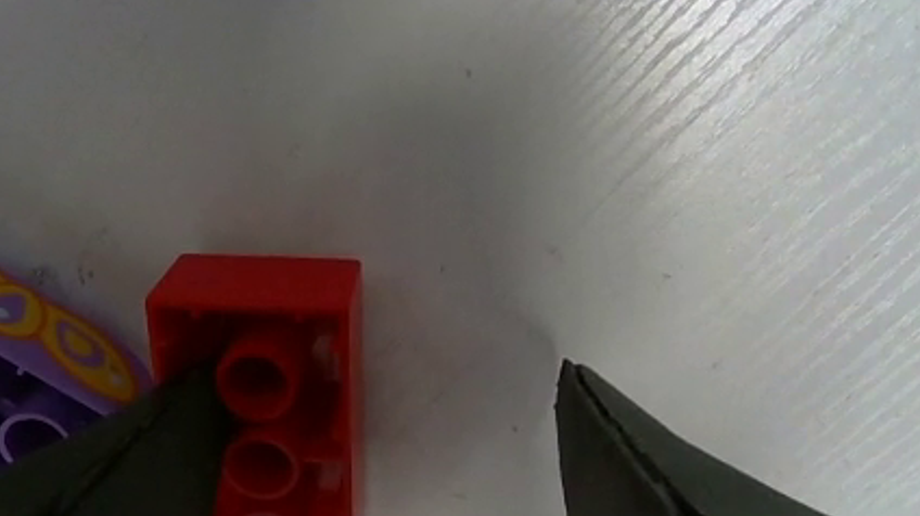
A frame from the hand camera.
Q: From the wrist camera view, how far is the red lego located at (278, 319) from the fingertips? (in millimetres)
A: Something like 23 mm.
